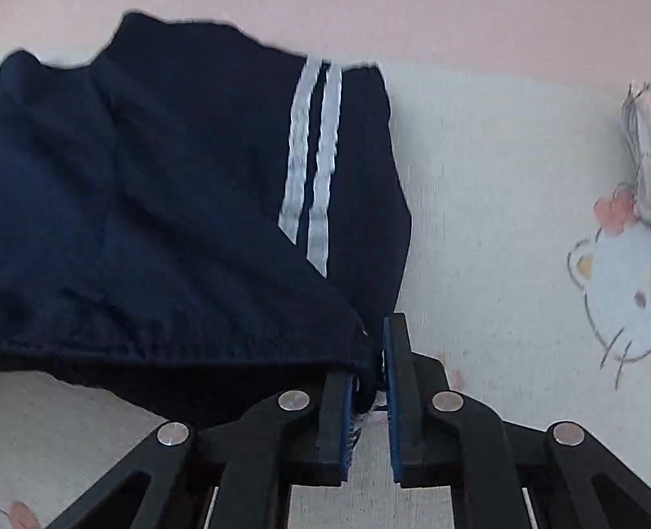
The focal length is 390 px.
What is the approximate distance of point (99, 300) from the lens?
139mm

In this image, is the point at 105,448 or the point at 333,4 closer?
the point at 105,448

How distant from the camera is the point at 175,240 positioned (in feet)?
0.482

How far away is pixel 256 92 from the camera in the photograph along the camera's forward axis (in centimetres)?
17.9

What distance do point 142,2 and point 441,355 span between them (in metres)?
0.322

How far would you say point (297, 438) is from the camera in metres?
0.077

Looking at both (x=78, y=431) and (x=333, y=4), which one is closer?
(x=78, y=431)

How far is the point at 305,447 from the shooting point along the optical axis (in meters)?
0.074

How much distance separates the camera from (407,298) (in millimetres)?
157

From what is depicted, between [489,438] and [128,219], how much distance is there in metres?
0.151

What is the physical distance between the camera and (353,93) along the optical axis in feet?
0.589

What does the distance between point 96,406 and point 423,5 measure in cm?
32.5

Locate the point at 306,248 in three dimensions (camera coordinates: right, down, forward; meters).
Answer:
(-0.007, -0.006, 0.153)

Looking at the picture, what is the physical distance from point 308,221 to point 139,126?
9.7 centimetres

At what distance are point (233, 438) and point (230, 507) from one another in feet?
0.069

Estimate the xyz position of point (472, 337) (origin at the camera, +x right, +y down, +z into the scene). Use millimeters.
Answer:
(59, 31, 151)

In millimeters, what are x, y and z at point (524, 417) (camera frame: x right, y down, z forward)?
(79, 64, 137)

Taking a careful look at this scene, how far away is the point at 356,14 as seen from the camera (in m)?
0.235

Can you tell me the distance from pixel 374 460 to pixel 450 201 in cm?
11.9

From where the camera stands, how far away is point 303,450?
0.241 feet
